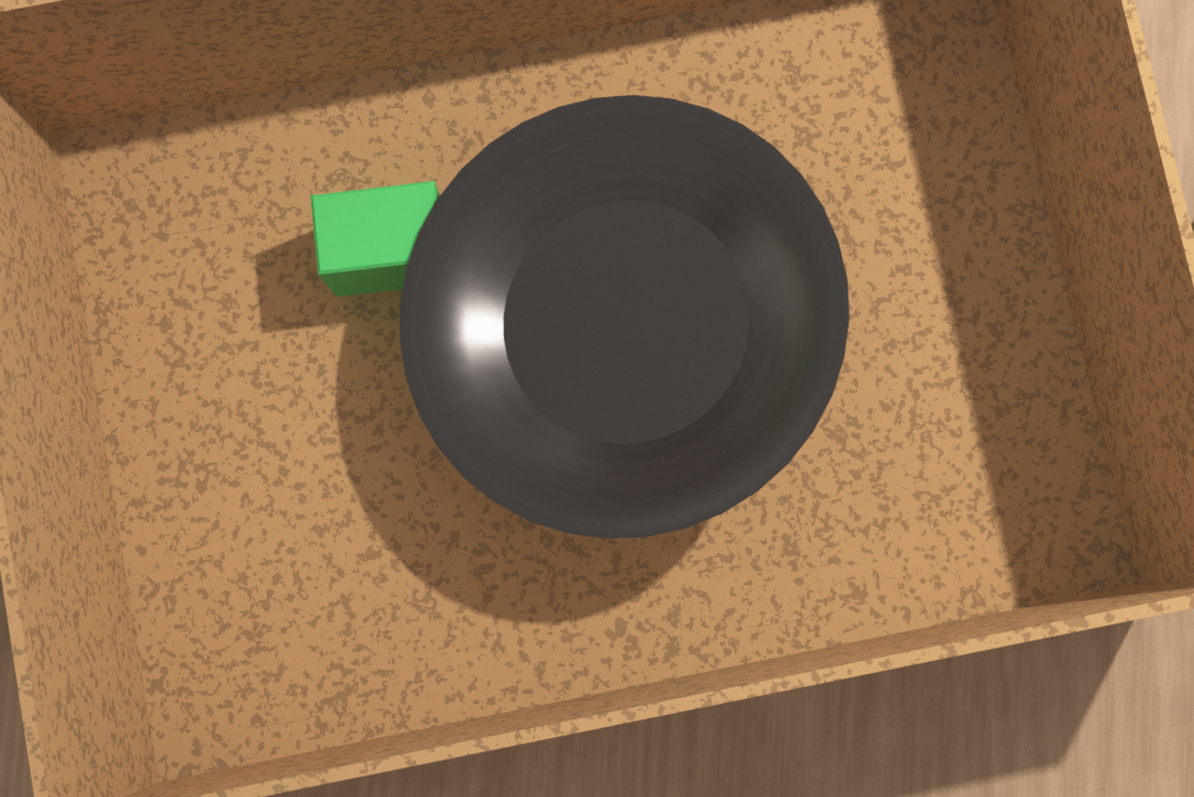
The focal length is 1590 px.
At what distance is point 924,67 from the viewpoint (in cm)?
62.5

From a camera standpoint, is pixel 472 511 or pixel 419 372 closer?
pixel 419 372

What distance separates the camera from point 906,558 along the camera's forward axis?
600mm

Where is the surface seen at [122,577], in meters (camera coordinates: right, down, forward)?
(-0.177, 0.067, 0.594)

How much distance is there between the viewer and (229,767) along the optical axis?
59.0 centimetres

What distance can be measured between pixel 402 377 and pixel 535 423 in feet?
0.24

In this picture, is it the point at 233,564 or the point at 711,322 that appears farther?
the point at 233,564

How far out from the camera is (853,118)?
2.041 feet

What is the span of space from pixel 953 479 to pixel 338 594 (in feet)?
0.78

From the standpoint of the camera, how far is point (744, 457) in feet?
1.78

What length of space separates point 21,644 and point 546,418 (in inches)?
7.44

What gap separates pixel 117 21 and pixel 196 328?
12.7cm

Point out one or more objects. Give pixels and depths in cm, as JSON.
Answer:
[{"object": "plate", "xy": [624, 316], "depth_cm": 56.7}]

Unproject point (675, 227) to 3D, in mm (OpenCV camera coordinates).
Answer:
(28, -61, 570)

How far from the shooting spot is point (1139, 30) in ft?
1.66

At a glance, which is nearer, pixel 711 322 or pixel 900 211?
pixel 711 322

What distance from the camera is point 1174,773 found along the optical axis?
23.33 inches

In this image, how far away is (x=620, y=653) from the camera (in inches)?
23.44
